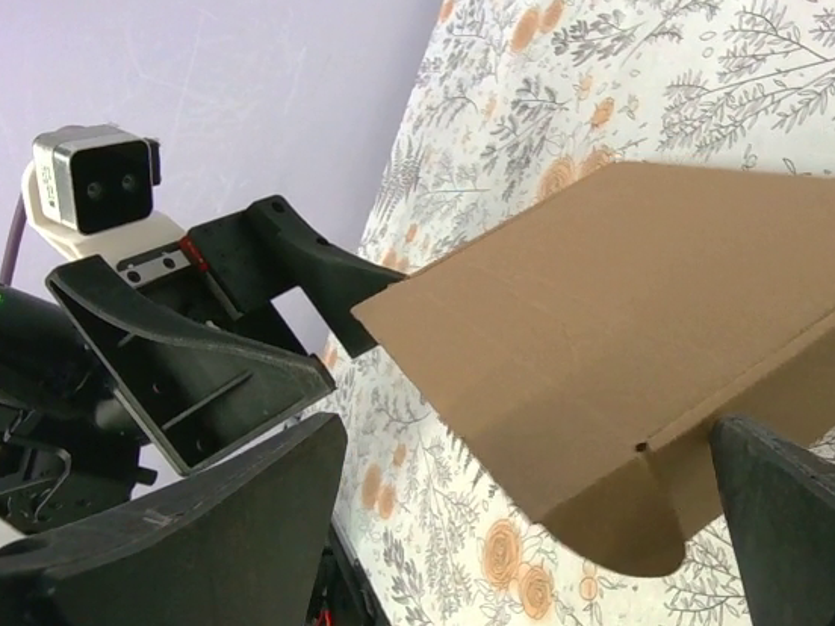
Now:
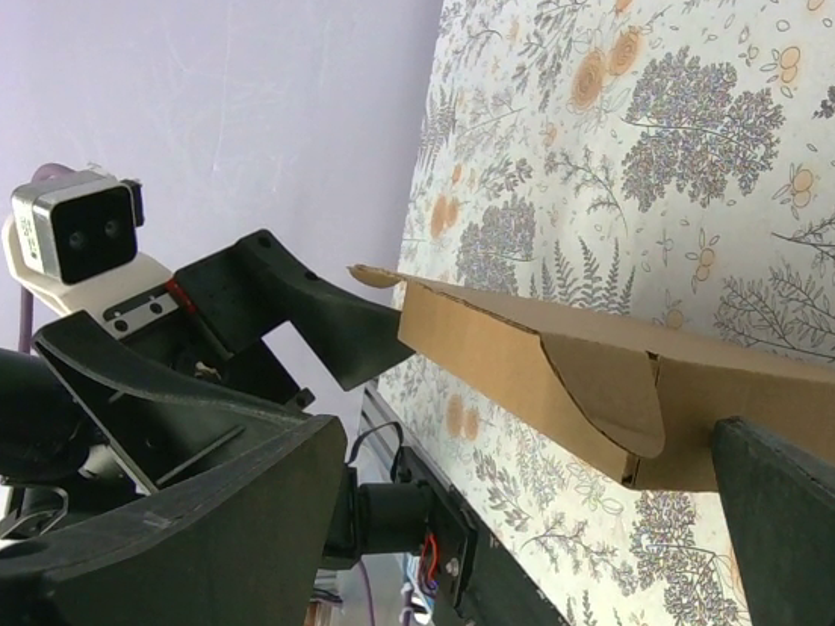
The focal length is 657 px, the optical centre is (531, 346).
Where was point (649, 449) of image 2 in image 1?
moved
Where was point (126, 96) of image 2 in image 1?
[71, 92]
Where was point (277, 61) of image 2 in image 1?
[243, 81]
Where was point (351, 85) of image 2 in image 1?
[318, 117]
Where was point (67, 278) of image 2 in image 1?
moved
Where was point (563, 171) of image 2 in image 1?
hidden
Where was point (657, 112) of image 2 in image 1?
hidden
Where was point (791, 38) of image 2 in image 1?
hidden
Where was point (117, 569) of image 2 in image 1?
on the gripper
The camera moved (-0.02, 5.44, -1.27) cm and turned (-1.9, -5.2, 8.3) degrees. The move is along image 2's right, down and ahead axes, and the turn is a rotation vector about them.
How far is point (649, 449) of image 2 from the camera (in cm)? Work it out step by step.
In image 1: it moved, so can't triangulate
Depth ≈ 14.9 cm
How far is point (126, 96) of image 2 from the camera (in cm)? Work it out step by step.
In image 1: (71, 92)
Lens distortion: small
With the camera's turn undone = (71, 92) rotated by (1.9, 5.2, -8.3) degrees = (119, 145)
Disparity in y = 145 - 96 = 49 px
Pixels from centre = 145 - 346 = -201 px
Depth = (focal length · move down - pixels from centre · move ahead) / disparity = (657 · 5.44 - (-201) · (-1.27)) / 49 = (3574.08 - 255.27) / 49 = 3318.81 / 49 = 67.7 cm
